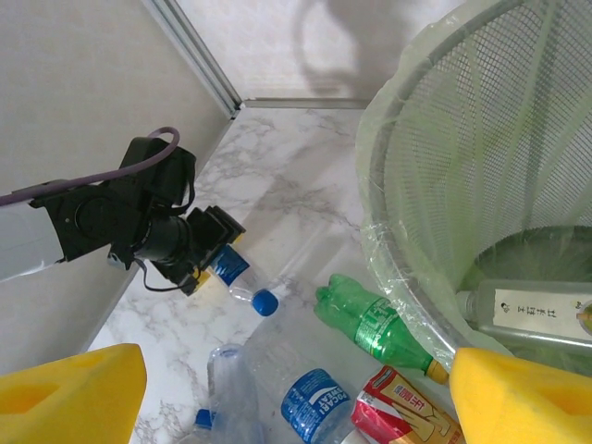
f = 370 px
**Question:** Swinging the camera to the right, is the snack package lost from view earlier or later than the middle of the current shot?
[A] earlier
[B] later
**Answer:** [B] later

**Question:** Dragging the snack package to the right in the image: away from the centre or toward the centre?
[A] toward the centre
[B] away from the centre
**Answer:** [B] away from the centre

